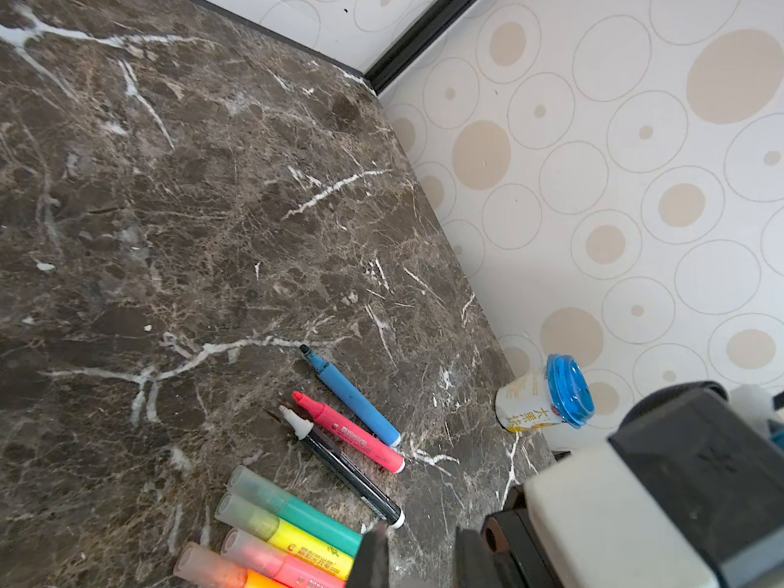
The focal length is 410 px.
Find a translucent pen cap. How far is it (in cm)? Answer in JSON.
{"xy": [201, 566], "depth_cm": 21.6}
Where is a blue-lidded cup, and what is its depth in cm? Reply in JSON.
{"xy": [543, 399], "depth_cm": 53.3}
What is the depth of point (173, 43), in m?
0.362
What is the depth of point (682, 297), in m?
0.628
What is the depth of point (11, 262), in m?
0.211
